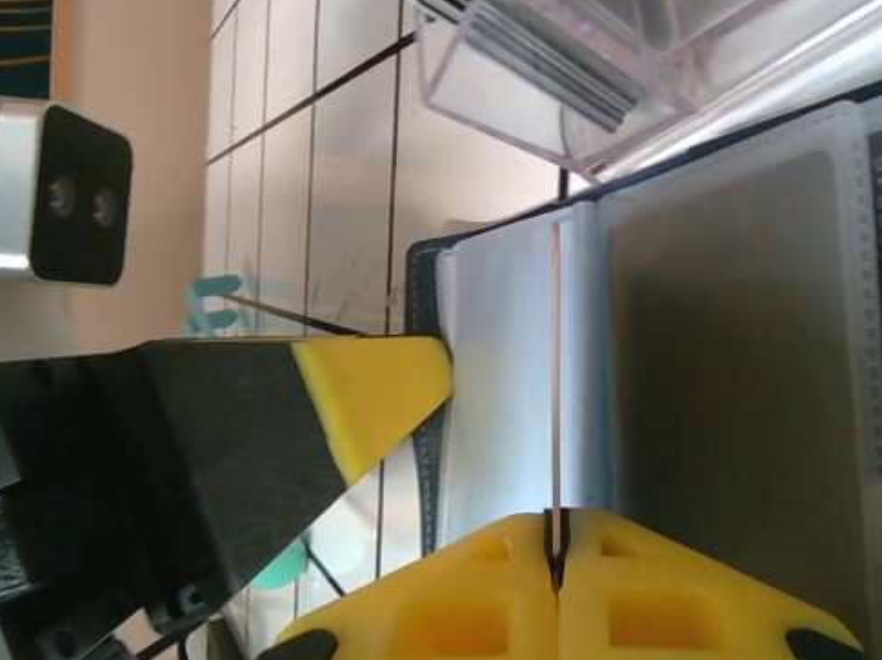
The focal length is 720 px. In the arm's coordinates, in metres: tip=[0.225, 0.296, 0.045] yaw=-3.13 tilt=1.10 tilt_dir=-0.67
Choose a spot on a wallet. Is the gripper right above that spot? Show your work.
Wallet: at (764, 208)
Where the gripper would land: (723, 526)
Gap right in the image ≈ 0.012 m
Gap up in the image ≈ 0.046 m
Image right, in the arm's axes = (cos(yaw), sin(yaw)) = (cos(-3.13), sin(-3.13)) = (-1.000, -0.012)
Image up, in the arm's axes = (-sin(yaw), cos(yaw)) = (0.012, -1.000)
Move = gap right × image right + gap up × image up = 0.012 × (-1.000, -0.012) + 0.046 × (0.012, -1.000) = (-0.011, -0.046) m
New position = tip + move = (0.225, 0.296) + (-0.011, -0.046) = (0.214, 0.250) m
Distance to move = √((-0.011)² + (-0.046)²) = 0.047 m
Lined up (within 0.02 m)? 0.047 ≥ 0.02, so no
